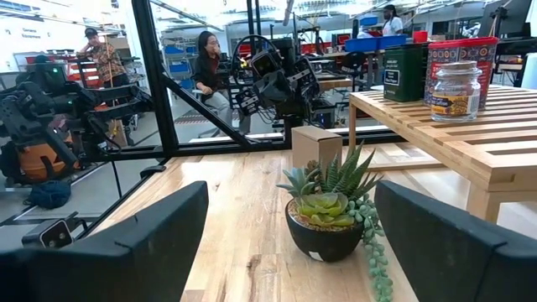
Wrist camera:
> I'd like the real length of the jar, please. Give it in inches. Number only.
2.3
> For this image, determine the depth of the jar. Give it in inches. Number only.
10.6
